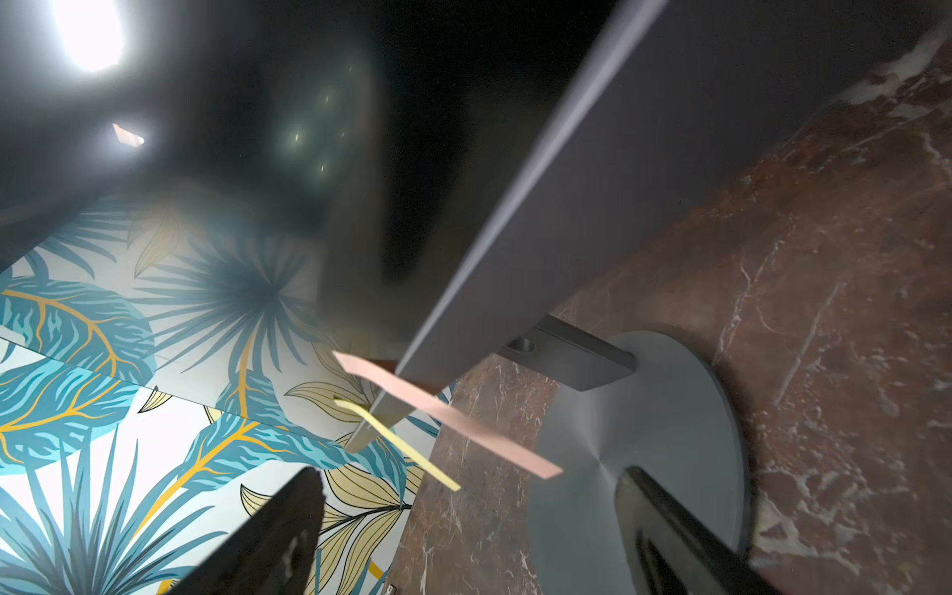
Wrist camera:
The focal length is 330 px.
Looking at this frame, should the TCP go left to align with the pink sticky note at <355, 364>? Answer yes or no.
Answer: Yes
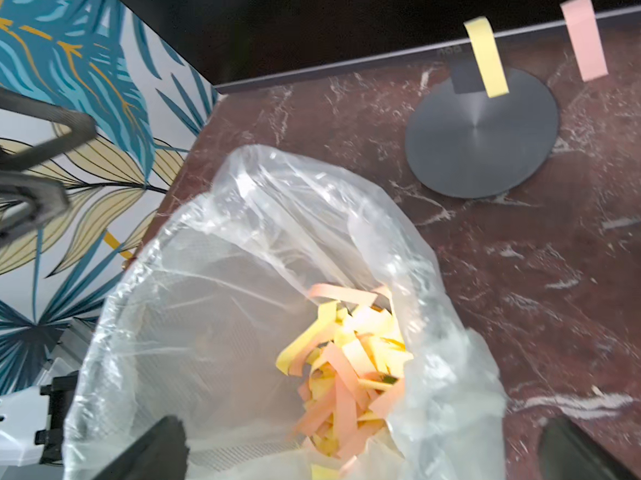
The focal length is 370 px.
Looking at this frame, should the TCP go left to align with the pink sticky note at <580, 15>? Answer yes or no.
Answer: No
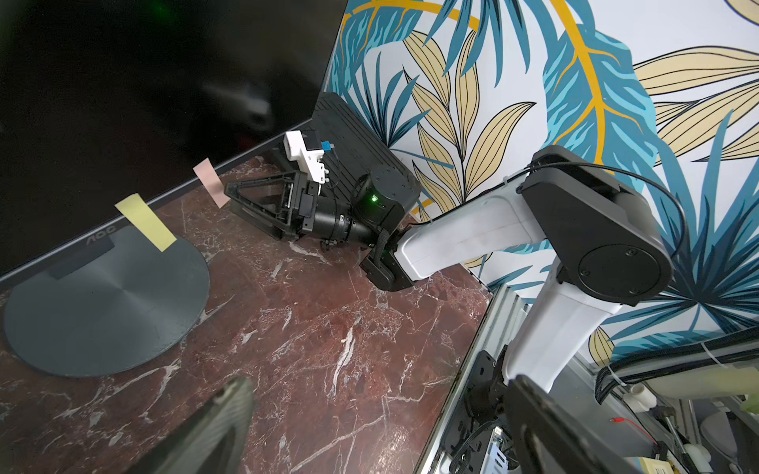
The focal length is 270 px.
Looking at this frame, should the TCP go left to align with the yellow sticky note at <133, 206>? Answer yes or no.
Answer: Yes
